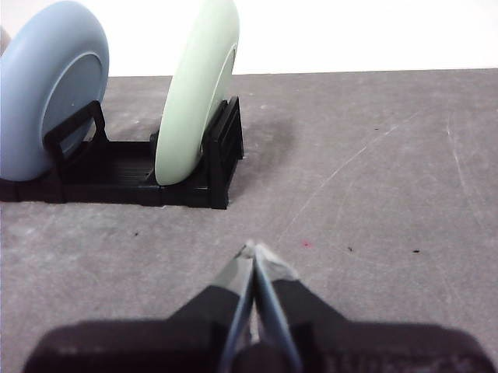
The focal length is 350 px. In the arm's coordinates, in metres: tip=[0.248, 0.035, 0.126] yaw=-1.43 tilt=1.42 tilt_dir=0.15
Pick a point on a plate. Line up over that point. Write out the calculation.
Plate: pixel (56, 60)
Where the gripper would land: (257, 362)
Offset right in the image ≈ -0.176 m
Offset up in the image ≈ 0.221 m
Image right, in the arm's axes = (cos(yaw), sin(yaw)) = (cos(-1.43), sin(-1.43)) = (0.140, -0.990)
Image up, in the arm's axes = (-sin(yaw), cos(yaw)) = (0.990, 0.140)
Move = offset right × image right + offset up × image up = -0.176 × (0.140, -0.990) + 0.221 × (0.990, 0.140) = (0.194, 0.205) m
New position = tip + move = (0.248, 0.035) + (0.194, 0.205) = (0.442, 0.240) m
Distance to move = √(0.194² + 0.205²) = 0.282 m
Lined up before the move (within 0.02 m)? 0.282 ≥ 0.02, so no
